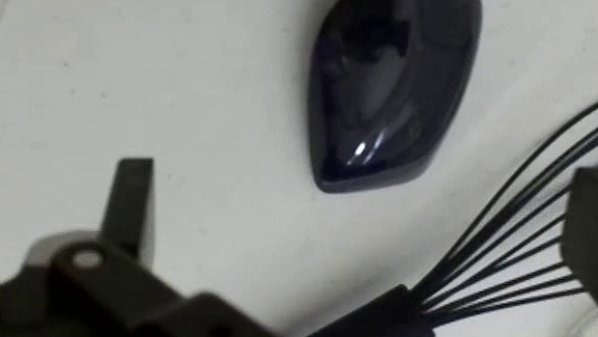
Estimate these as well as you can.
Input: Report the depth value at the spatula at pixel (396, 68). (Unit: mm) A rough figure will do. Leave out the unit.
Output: 228
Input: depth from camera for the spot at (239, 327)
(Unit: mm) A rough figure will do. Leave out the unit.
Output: 94
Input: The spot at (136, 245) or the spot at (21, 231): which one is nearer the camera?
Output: spot at (136, 245)
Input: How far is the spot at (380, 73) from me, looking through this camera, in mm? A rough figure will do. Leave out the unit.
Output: 228
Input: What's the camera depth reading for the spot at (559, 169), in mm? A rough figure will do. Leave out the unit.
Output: 289
